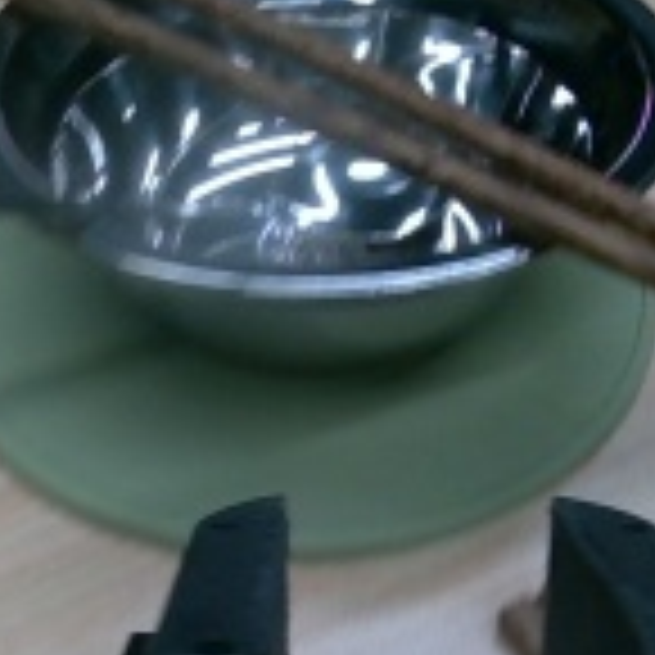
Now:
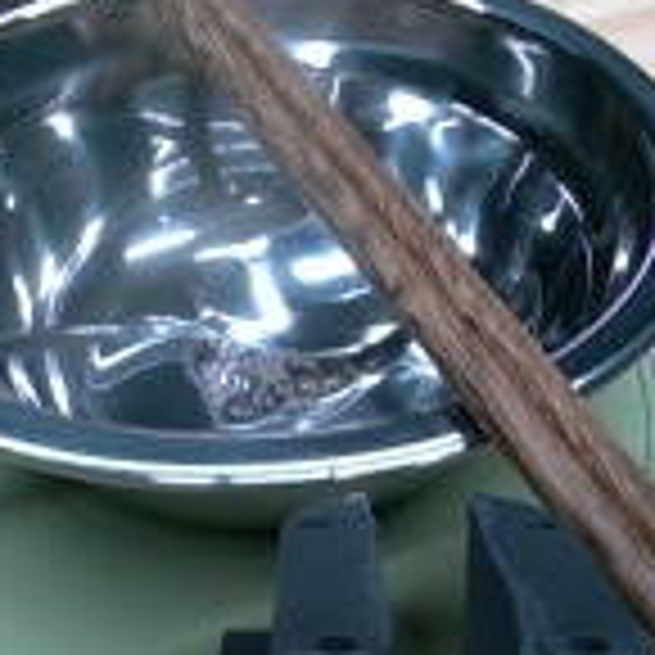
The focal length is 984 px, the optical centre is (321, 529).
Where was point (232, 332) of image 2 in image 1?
[300, 220]
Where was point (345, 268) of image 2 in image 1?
[386, 168]
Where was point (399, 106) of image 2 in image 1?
[433, 34]
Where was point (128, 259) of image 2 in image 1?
[217, 158]
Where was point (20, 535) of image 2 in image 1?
[134, 382]
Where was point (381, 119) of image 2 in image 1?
[417, 45]
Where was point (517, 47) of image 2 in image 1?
out of view
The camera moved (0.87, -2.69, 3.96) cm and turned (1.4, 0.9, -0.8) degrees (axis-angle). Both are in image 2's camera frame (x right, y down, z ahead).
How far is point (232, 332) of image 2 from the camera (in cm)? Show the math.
In image 1: (300, 220)
Lens distortion: small
With the camera's turn undone = (300, 220) rotated by (-1.4, -0.9, 0.8) degrees = (289, 246)
Shift in y = 246 − 332 = -86 px
Pixels from centre = 246 − 529 = -283 px
Depth = (focal length × move down − pixels from centre × move ahead) / shift = (984 × (-2.69) − (-283) × 3.96) / (-86) = (-2646.96 − (-1120.68)) / (-86) = -1526.28 / (-86) = 17.7 cm
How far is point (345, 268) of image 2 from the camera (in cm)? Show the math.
In image 1: (386, 168)
Lens distortion: small
With the camera's turn undone = (386, 168) rotated by (-1.4, -0.9, 0.8) degrees = (375, 196)
Shift in y = 196 − 268 = -72 px
Pixels from centre = 196 − 529 = -333 px
Depth = (focal length × move down − pixels from centre × move ahead) / shift = (984 × (-2.69) − (-333) × 3.96) / (-72) = (-2646.96 − (-1318.68)) / (-72) = -1328.28 / (-72) = 18.4 cm
